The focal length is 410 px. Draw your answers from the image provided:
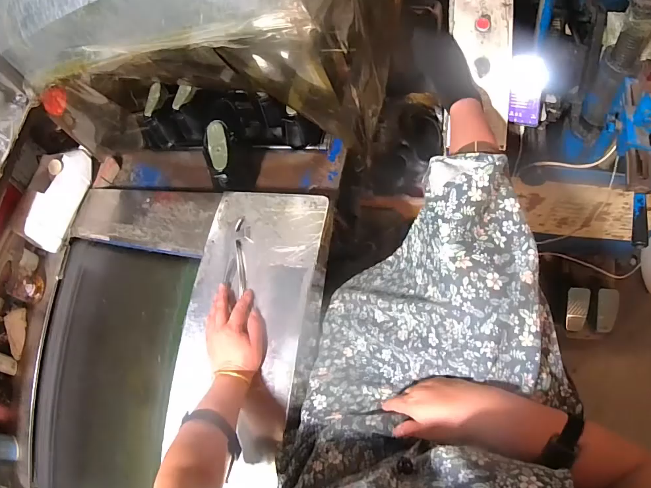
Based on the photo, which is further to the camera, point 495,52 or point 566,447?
point 495,52

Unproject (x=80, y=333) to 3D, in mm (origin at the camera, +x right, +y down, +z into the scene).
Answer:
(-554, 206, 776)

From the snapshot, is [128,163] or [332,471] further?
[128,163]

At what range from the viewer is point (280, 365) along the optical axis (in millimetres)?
605

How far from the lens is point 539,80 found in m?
0.730

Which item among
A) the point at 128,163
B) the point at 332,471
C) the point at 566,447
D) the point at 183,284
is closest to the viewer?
the point at 566,447

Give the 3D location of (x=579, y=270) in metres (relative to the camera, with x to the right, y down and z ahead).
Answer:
(0.876, 0.108, 1.220)

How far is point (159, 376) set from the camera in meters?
0.681

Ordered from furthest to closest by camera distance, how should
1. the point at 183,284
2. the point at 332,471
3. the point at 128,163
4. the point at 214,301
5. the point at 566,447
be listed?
the point at 128,163, the point at 183,284, the point at 214,301, the point at 332,471, the point at 566,447

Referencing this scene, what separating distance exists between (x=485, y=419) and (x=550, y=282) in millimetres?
1031

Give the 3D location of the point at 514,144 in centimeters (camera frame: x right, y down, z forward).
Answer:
(41.3, -21.8, 80.9)

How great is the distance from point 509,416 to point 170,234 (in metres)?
0.674

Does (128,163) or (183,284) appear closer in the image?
(183,284)

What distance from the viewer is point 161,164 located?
979 millimetres

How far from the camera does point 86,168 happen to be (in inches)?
36.07

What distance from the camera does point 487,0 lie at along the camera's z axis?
673 mm

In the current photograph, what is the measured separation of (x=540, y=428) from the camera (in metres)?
0.349

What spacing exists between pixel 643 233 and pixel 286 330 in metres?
0.552

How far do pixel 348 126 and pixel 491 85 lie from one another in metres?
0.311

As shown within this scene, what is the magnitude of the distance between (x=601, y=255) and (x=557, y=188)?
57.5 centimetres

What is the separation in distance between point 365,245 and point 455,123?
1.613 feet

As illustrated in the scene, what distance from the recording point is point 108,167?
0.968 m

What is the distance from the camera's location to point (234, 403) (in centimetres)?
53.3
